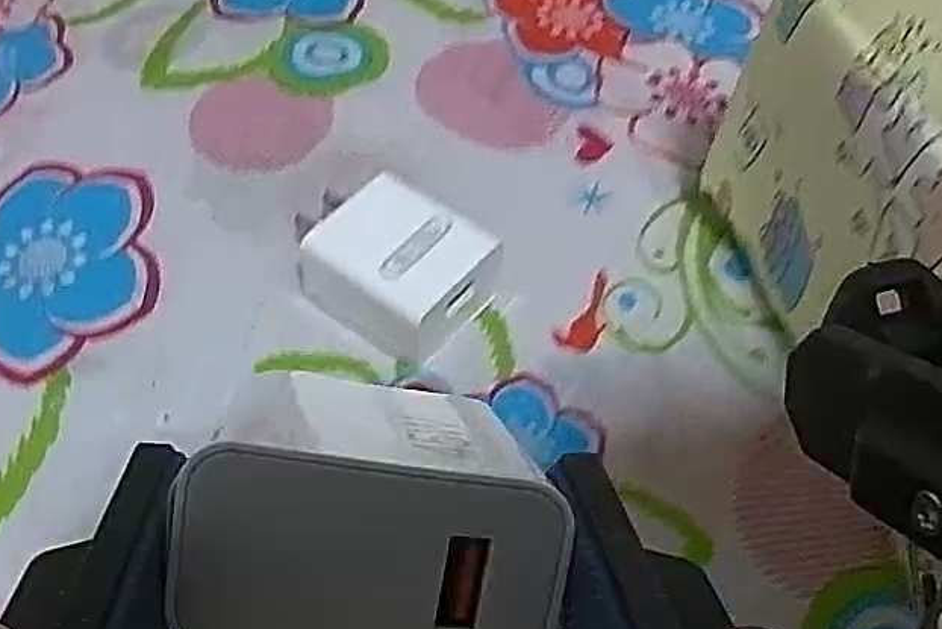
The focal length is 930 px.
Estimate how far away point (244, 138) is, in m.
0.339
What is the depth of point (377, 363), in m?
0.269
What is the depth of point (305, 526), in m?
0.102
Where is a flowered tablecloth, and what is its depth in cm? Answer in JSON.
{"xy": [199, 79], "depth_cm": 36.4}
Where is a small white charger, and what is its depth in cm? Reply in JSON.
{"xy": [403, 264], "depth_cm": 26.2}
